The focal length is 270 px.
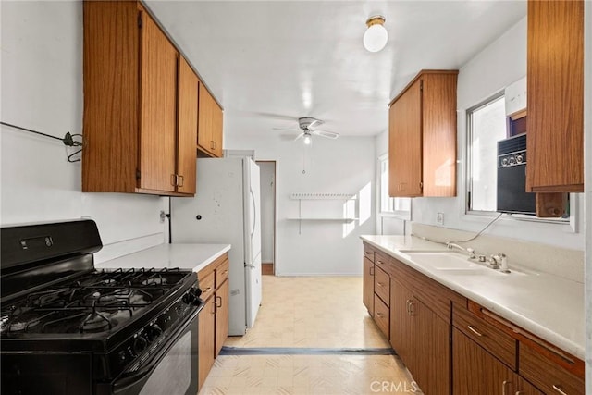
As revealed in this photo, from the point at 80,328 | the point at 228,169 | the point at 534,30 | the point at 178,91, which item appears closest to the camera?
the point at 80,328

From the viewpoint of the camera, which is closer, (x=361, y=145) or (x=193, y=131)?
(x=193, y=131)

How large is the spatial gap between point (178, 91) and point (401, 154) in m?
2.11

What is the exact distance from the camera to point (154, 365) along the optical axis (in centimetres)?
92

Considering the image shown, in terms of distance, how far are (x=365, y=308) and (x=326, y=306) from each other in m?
0.46

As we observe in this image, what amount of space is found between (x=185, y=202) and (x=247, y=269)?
87 cm

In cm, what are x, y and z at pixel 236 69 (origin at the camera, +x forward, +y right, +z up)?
(237, -51, 110)

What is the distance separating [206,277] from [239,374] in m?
0.83

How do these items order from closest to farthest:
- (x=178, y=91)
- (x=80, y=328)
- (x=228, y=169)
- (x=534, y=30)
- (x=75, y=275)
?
(x=80, y=328)
(x=534, y=30)
(x=75, y=275)
(x=178, y=91)
(x=228, y=169)

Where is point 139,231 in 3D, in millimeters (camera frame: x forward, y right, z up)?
(2127, -1213, -265)

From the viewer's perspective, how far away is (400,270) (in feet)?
6.83

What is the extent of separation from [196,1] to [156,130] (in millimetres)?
780

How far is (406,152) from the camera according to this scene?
267cm

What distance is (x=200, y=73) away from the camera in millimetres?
2449

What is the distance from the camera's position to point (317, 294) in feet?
12.5

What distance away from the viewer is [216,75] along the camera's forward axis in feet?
8.12

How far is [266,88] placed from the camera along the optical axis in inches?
108

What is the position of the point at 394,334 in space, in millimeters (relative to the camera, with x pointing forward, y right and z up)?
(2189, 785, -1091)

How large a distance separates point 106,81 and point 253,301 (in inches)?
86.0

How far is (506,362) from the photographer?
103 cm

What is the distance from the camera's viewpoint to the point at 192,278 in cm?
145

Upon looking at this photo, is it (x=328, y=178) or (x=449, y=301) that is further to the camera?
(x=328, y=178)

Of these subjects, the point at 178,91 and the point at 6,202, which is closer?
the point at 6,202
